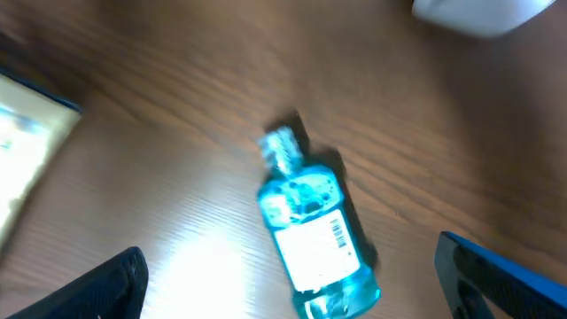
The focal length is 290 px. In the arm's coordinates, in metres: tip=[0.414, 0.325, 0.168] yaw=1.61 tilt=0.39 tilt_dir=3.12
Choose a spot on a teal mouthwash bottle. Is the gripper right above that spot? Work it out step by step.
Teal mouthwash bottle: pixel (299, 195)
Going straight down, the gripper lands at: (277, 193)
Gap right in the image ≈ 0.019 m
Gap up in the image ≈ -0.002 m
Image right, in the arm's axes = (cos(yaw), sin(yaw)) = (cos(1.61), sin(1.61)) = (-0.039, 0.999)
Image up, in the arm's axes = (-sin(yaw), cos(yaw)) = (-0.999, -0.039)
Move = gap right × image right + gap up × image up = 0.019 × (-0.039, 0.999) + (-0.002) × (-0.999, -0.039) = (0.001, 0.019) m
Goal = tip + move = (0.414, 0.325) + (0.001, 0.019) = (0.415, 0.344) m
Length of the move = √(0.001² + 0.019²) = 0.019 m
Lined up (within 0.02 m)? 0.019 < 0.02, so yes
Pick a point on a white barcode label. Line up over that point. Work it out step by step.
White barcode label: pixel (315, 245)
Going straight down, the gripper lands at: (277, 193)
Gap right in the image ≈ 0.032 m
Gap up in the image ≈ -0.042 m
Image right, in the arm's axes = (cos(yaw), sin(yaw)) = (cos(1.61), sin(1.61)) = (-0.039, 0.999)
Image up, in the arm's axes = (-sin(yaw), cos(yaw)) = (-0.999, -0.039)
Move = gap right × image right + gap up × image up = 0.032 × (-0.039, 0.999) + (-0.042) × (-0.999, -0.039) = (0.041, 0.034) m
Goal = tip + move = (0.414, 0.325) + (0.041, 0.034) = (0.455, 0.359) m
Length of the move = √(0.041² + 0.034²) = 0.053 m
Lined up already (within 0.02 m)? 0.053 ≥ 0.02, so no
